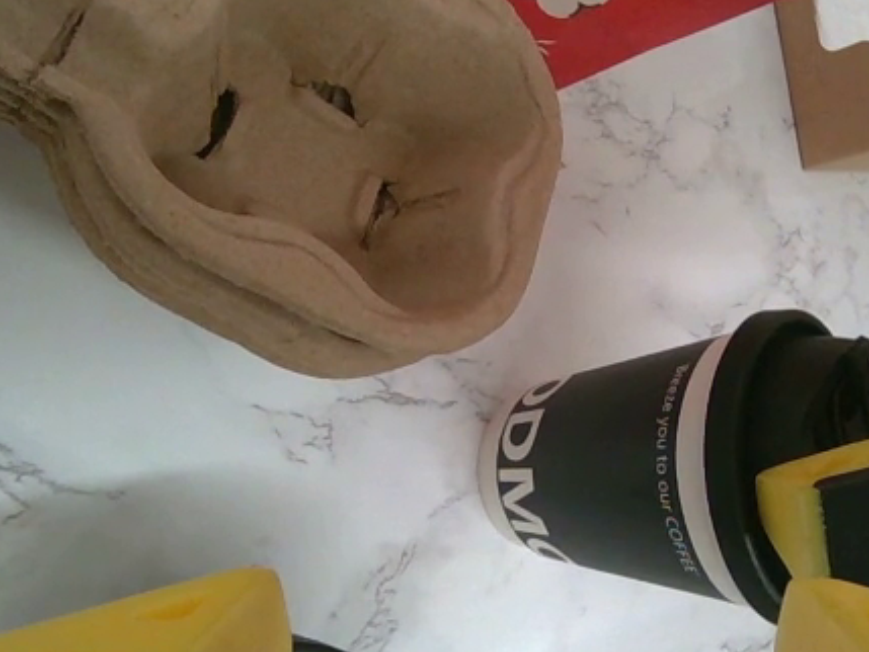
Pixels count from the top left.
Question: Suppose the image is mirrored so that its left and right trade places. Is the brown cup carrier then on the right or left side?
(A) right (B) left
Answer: (A) right

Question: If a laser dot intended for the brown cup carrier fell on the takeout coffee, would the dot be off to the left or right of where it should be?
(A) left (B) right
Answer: (B) right

